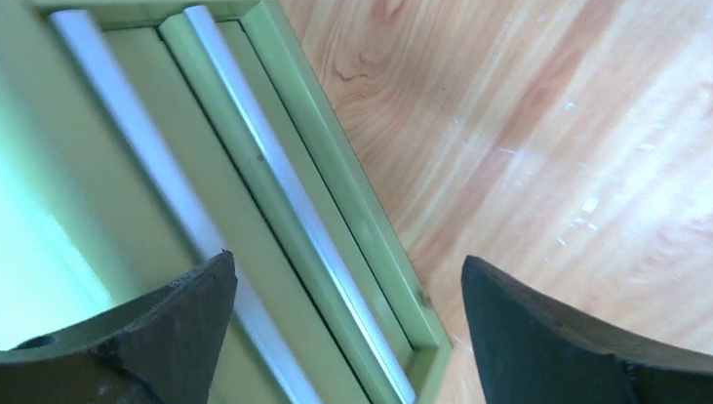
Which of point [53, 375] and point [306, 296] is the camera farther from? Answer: point [306, 296]
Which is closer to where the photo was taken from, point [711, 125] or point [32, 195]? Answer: point [32, 195]
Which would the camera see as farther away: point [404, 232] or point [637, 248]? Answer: point [404, 232]
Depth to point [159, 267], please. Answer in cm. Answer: 13.3 cm
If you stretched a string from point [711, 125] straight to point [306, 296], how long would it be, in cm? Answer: 20.7 cm
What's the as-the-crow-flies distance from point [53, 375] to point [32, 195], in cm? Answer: 8.7 cm
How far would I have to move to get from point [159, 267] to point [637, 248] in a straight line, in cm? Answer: 23.2 cm
